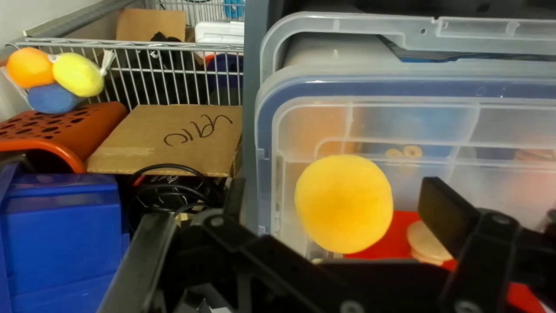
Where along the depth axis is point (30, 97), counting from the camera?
22.3 in.
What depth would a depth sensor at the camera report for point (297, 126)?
9.0 in.
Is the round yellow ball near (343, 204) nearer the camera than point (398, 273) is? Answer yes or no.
No.
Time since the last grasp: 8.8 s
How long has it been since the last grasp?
It has been 8.8 seconds since the last grasp.
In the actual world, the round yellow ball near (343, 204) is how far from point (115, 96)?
22.4 in.
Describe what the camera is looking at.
A storage area is seen past the dark parts of a gripper, with clear plastic bins on the right and a round yellow object in front of them. On the left are a white wire basket, a cardboard box with handwriting on it, an orange item with holes and a blue container. Orange, yellow and blue soft-looking objects sit together at the upper left.
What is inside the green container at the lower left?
The container there is blue, not green.
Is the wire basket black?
No, the wire basket is white.
